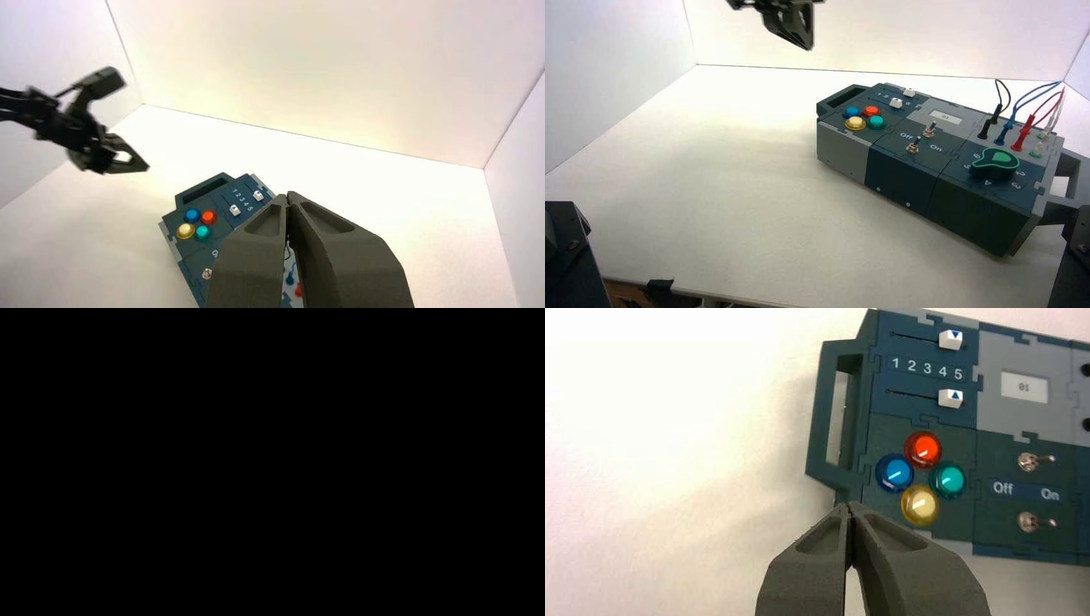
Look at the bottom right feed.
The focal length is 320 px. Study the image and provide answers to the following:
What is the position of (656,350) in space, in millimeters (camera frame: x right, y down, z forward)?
(-172, -120, 349)

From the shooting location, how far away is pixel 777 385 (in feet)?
1.172

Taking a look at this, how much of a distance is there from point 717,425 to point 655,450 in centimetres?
6.6

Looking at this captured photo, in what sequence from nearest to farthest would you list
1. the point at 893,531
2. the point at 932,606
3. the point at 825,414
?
1. the point at 932,606
2. the point at 893,531
3. the point at 825,414

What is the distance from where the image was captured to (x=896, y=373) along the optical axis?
281 millimetres

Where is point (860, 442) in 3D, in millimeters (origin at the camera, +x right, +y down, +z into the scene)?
(37, -16, 269)

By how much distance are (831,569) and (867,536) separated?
25 mm

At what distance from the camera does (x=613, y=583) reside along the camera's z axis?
309 millimetres

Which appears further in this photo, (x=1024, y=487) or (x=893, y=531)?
(x=1024, y=487)

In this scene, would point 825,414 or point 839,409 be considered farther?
point 839,409

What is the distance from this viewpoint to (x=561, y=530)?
0.311 m

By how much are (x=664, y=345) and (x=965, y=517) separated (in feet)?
1.144

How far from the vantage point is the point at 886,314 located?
288 mm

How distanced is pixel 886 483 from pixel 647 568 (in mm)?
242

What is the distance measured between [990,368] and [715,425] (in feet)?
0.912

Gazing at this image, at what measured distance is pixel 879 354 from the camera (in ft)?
0.924

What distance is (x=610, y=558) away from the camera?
31.2cm

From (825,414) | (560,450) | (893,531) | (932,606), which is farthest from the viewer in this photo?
(560,450)

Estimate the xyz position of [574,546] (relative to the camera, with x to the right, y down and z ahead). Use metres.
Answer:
(-0.230, 0.080, 0.310)

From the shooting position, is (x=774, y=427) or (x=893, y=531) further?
(x=774, y=427)

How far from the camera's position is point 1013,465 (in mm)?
281

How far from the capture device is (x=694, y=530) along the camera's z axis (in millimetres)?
324
